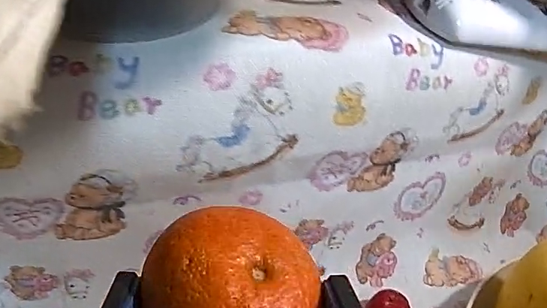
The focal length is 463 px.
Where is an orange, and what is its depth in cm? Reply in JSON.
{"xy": [230, 297], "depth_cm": 10.0}
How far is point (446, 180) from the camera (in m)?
0.239
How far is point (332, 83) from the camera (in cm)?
17.0
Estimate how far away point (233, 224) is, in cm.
11.3
